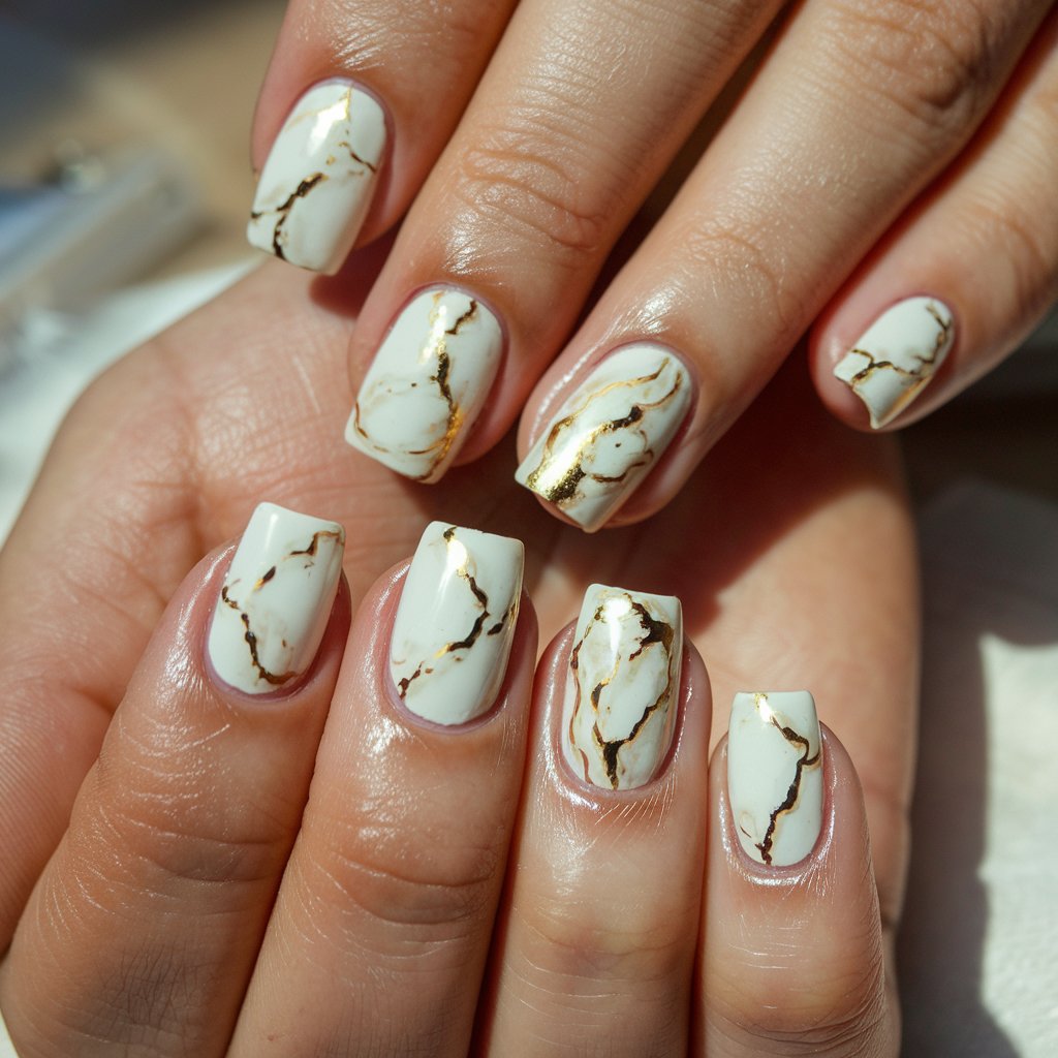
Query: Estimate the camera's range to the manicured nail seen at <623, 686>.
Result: Roughly 128 mm
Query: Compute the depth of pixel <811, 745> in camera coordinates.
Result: Roughly 129 mm
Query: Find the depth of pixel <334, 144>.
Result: Roughly 137 mm
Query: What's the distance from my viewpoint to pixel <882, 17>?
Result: Roughly 134 mm
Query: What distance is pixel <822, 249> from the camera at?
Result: Roughly 135 mm
